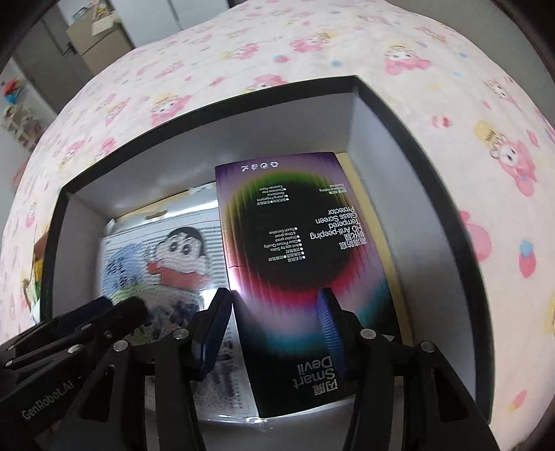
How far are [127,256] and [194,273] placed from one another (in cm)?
7.8

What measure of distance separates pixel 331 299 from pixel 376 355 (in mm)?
42

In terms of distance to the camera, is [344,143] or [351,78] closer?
[351,78]

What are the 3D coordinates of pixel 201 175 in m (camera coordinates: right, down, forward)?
(-0.065, -0.055, 0.174)

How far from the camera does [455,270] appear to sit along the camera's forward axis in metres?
0.076

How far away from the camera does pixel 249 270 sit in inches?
4.89

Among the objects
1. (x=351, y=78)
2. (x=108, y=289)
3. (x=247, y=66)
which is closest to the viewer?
(x=351, y=78)

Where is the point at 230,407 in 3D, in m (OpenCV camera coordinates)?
(-0.031, 0.116, 0.110)

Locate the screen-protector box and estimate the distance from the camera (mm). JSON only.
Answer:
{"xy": [295, 243], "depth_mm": 131}

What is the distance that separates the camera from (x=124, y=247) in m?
0.164

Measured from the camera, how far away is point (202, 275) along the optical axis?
141mm

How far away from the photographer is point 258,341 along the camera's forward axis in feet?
0.369

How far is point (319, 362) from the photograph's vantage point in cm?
10.7

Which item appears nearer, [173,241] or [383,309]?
[383,309]

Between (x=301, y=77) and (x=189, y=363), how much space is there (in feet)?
1.112

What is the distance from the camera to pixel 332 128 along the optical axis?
6.17 inches

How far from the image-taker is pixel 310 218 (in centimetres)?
13.9

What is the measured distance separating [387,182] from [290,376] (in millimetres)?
140
